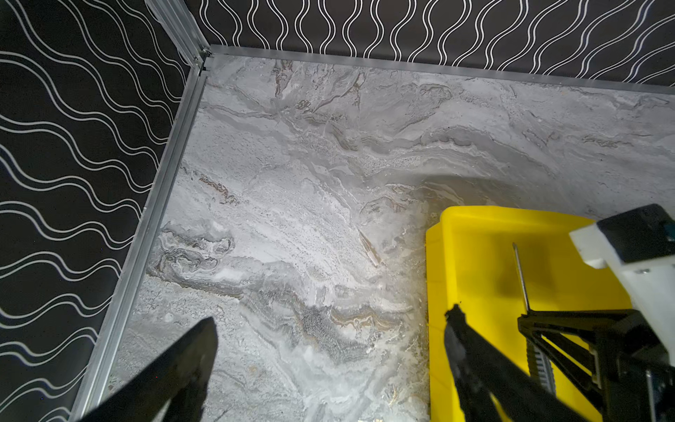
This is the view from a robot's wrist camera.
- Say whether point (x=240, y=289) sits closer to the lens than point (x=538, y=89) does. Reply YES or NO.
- YES
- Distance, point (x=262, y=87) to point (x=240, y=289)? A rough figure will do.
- about 308 mm
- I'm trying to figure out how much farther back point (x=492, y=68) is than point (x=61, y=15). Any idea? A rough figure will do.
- about 163 mm
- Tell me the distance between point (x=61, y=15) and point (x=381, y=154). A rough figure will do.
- about 409 mm
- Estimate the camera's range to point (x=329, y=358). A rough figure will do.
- about 286 mm
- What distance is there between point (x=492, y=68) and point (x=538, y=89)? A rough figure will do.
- about 80 mm
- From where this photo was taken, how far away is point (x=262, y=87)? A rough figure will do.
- about 407 mm
